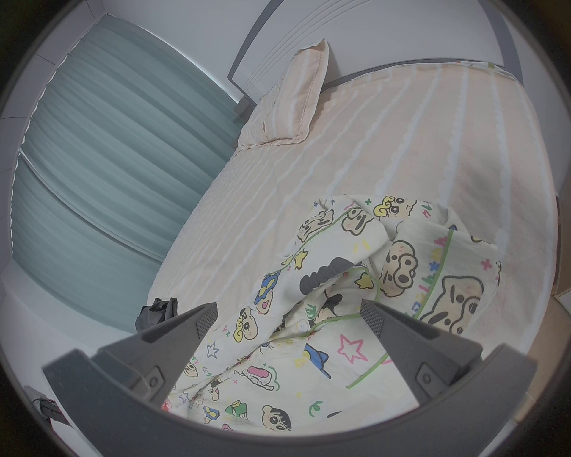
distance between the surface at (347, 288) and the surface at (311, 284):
4 cm
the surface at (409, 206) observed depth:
14 cm
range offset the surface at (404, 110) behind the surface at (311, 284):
8 cm
